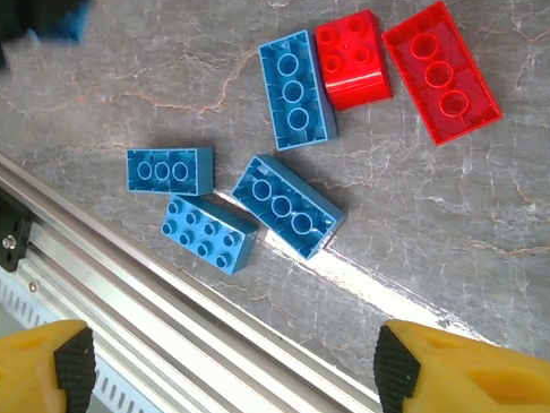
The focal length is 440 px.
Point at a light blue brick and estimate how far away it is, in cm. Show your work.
Pixel: (198, 224)
Endpoints: (168, 208), (249, 254)
Size in pixels = sqrt((249 - 168)**2 + (254 - 208)**2) = 93 px
Real size ~ 6.5 cm
Distance from the camera = focal length * real size / size in pixels = 440 * 6.5 / 93 = 30.8 cm
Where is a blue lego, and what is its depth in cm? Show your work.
Pixel: (268, 188)
Endpoints: (245, 168), (326, 238)
Size in pixels = sqrt((326 - 245)**2 + (238 - 168)**2) = 107 px
Real size ~ 6.4 cm
Distance from the camera = focal length * real size / size in pixels = 440 * 6.4 / 107 = 26.3 cm
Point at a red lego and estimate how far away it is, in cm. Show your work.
Pixel: (443, 77)
Endpoints: (412, 17), (470, 131)
Size in pixels = sqrt((470 - 412)**2 + (131 - 17)**2) = 128 px
Real size ~ 6.3 cm
Distance from the camera = focal length * real size / size in pixels = 440 * 6.3 / 128 = 21.7 cm
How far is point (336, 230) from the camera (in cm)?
26.8
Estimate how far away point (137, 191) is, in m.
0.353
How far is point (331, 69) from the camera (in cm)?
24.4
